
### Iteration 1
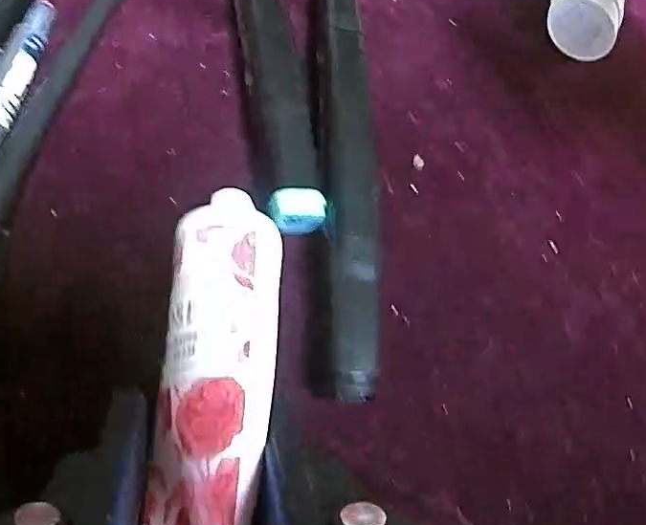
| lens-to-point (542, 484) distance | 5.6 inches. |

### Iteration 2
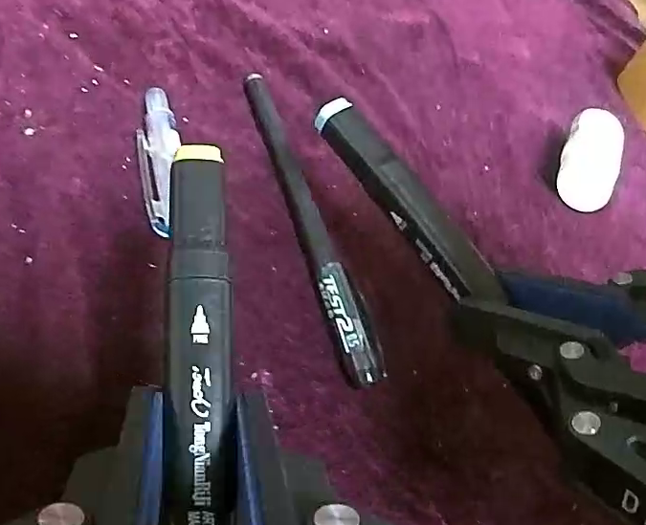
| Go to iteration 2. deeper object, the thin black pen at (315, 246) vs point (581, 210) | Point (581, 210). |
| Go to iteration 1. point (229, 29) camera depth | 7.0 inches. |
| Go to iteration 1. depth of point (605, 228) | 7.4 inches. |
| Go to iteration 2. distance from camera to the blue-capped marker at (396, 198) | 7.7 inches. |
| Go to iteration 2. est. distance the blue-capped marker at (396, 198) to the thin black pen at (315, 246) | 1.4 inches. |
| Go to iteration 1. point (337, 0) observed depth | 7.1 inches. |
